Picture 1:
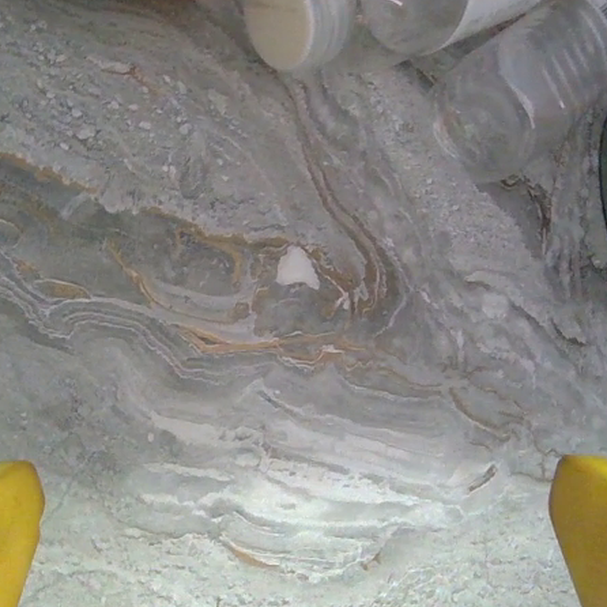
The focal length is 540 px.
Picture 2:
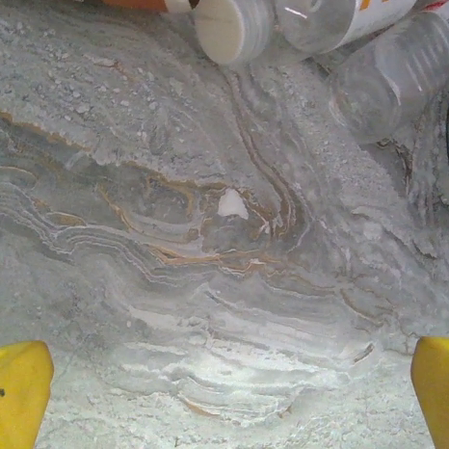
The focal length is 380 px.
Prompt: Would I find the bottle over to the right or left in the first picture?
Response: Right.

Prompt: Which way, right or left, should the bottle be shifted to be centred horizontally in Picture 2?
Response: Left.

